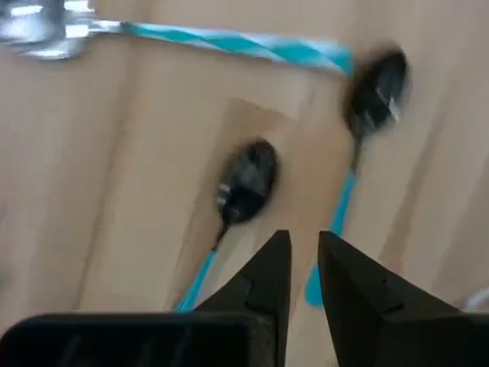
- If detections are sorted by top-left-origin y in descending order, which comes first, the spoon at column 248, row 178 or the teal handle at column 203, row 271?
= the teal handle
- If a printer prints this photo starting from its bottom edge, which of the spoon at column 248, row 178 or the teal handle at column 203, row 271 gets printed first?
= the teal handle
